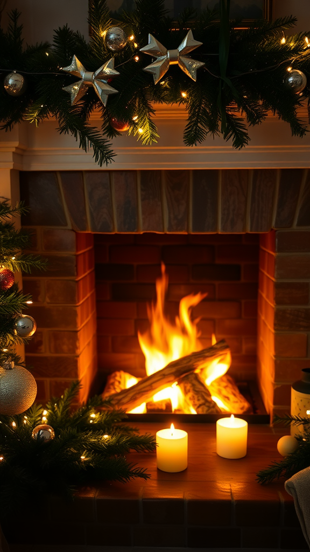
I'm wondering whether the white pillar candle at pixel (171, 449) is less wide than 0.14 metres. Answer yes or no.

Yes.

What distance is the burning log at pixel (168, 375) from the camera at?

Maybe 2.25 metres.

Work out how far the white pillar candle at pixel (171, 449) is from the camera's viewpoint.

It's about 1.91 metres away.

